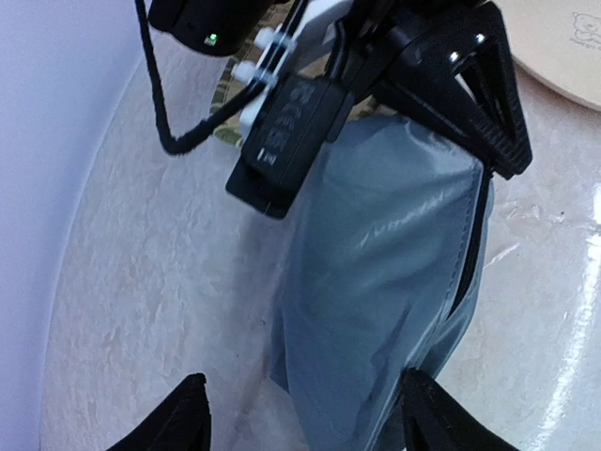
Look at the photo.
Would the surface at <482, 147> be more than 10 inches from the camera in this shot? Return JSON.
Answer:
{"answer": false}
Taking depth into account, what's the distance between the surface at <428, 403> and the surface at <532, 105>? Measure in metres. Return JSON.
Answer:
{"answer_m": 0.216}
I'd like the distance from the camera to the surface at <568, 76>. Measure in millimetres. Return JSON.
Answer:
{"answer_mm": 168}
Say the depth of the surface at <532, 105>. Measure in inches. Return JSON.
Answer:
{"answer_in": 7.3}
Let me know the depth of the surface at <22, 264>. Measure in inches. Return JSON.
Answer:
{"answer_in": 16.0}
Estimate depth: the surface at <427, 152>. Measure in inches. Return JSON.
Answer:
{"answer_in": 5.4}
